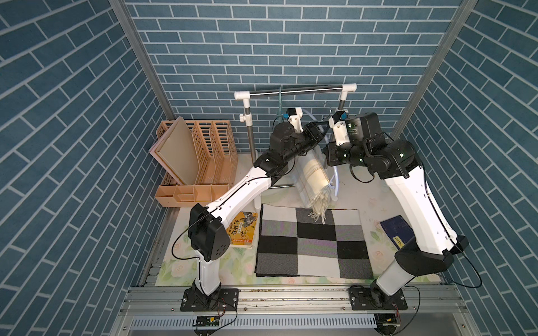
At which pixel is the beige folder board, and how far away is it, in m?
(176, 147), 0.949 m
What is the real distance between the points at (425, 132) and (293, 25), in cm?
73.2
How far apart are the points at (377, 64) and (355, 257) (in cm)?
82.0
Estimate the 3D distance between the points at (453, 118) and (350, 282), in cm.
74.6
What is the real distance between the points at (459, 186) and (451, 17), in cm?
62.0
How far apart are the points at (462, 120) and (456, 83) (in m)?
0.152
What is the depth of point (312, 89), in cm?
73.9
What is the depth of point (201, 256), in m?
0.527
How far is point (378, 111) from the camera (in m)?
1.060
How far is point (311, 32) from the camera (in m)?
0.784
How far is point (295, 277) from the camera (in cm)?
80.8
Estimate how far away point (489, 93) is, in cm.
66.6
